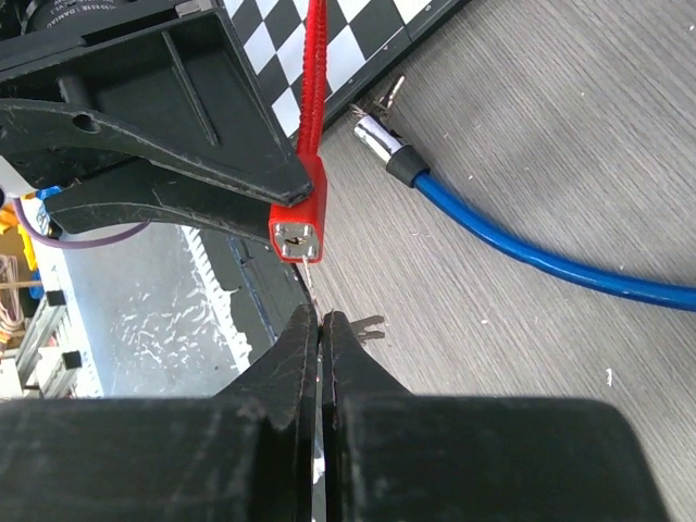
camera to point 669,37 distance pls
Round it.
24 cm
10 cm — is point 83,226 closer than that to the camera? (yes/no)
no
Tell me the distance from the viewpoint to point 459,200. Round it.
32 cm
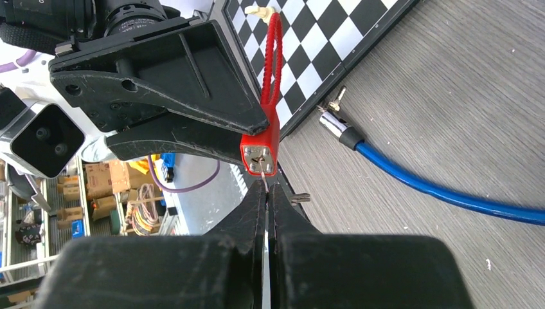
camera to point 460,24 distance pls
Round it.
25 cm
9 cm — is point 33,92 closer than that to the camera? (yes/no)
no
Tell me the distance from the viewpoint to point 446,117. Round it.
27 cm
